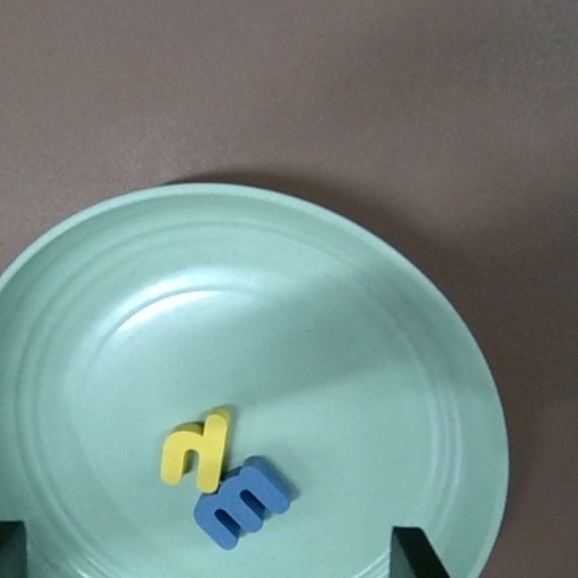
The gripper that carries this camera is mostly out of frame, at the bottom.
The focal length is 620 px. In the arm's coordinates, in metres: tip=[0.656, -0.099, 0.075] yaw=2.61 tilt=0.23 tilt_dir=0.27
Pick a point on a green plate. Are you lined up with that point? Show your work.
Green plate: pixel (171, 304)
Spot straight below the gripper: (253, 435)
Error right in the picture ≈ -0.030 m
Error up in the picture ≈ 0.052 m
Picture right, in the arm's axes = (cos(yaw), sin(yaw)) = (cos(2.61), sin(2.61)) = (-0.862, 0.507)
Picture up, in the arm's axes = (-sin(yaw), cos(yaw)) = (-0.507, -0.862)
Move = error right · picture right + error up · picture up = -0.030 · (-0.862, 0.507) + 0.052 · (-0.507, -0.862) = (-0.001, -0.060) m
Target = tip + move = (0.656, -0.099) + (-0.001, -0.060) = (0.655, -0.159) m
Distance to move = √((-0.001)² + (-0.060)²) = 0.060 m
Lined up (within 0.02 m)? 0.060 ≥ 0.02, so no
